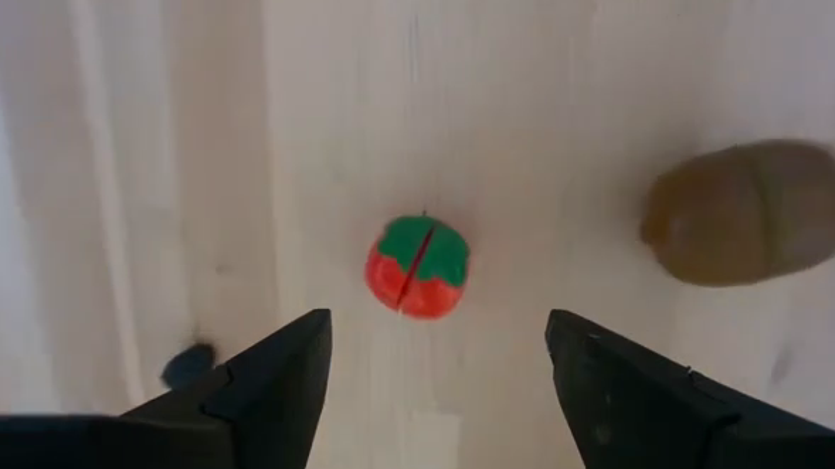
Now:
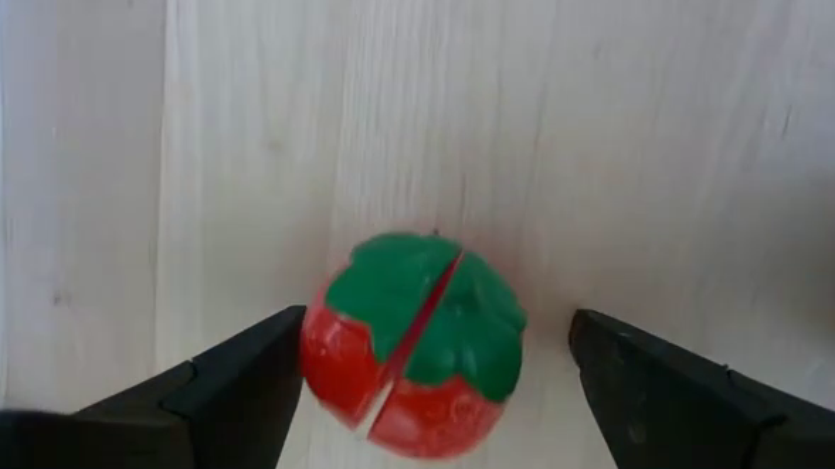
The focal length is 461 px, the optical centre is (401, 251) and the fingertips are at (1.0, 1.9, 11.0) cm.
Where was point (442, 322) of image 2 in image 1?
[429, 258]
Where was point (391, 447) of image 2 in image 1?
[415, 314]
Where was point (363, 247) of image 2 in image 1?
[389, 223]
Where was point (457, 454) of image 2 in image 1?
[446, 315]
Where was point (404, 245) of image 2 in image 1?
[410, 222]
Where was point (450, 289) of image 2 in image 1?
[431, 243]
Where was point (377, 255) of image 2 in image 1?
[398, 228]
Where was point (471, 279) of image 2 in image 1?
[441, 238]
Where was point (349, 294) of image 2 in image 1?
[386, 246]
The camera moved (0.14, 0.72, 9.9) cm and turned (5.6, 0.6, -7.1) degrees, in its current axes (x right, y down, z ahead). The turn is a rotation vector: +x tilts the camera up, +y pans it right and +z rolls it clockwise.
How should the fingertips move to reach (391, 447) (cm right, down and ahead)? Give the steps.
Match in image 1: (415, 314)
Lens distortion: small
With the camera's turn undone = (415, 314) rotated by (-5.6, -0.6, 7.1) degrees = (400, 362)
Shift in y = 362 - 447 = -85 px
Pixels from centre = 362 - 251 = 111 px
Depth = (focal length * move down - pixels from centre * move ahead) / shift = (461 * 0.72 - 111 * 9.9) / (-85) = (331.92 - 1098.9) / (-85) = -766.98 / (-85) = 9.0 cm
Right of the camera = (x - centre x) * depth / focal length = (391 - 401) * 9.0 / 461 = -0.2 cm
Down from the camera = (y - centre y) * depth / focal length = (447 - 251) * 9.0 / 461 = 3.8 cm
Offset = (right, down, depth) - fingertips = (-0.2, 3.8, 9.0) - (1.0, 1.9, 11.0) = (-1.2, 1.9, -2.0) cm
Is that point where the fingertips would close? maybe
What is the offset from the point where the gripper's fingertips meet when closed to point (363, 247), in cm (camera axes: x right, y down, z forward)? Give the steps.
Match in image 1: (389, 223)
Lens distortion: small
With the camera's turn undone = (389, 223) rotated by (-5.6, -0.6, 7.1) degrees = (385, 266)
Shift in x = 385 - 363 = 22 px
Pixels from centre = 385 - 401 = -16 px
Depth = (focal length * move right - pixels from centre * move ahead) / shift = (461 * 0.14 - (-16) * 9.9) / 22 = (64.54 - (-158.4)) / 22 = 222.94 / 22 = 10.1 cm
Right of the camera = (x - centre x) * depth / focal length = (363 - 401) * 10.1 / 461 = -0.8 cm
Down from the camera = (y - centre y) * depth / focal length = (247 - 251) * 10.1 / 461 = -0.1 cm
Offset = (right, down, depth) - fingertips = (-0.8, -0.1, 10.1) - (1.0, 1.9, 11.0) = (-1.8, -2.0, -0.9) cm
Is that point where the fingertips would close? no
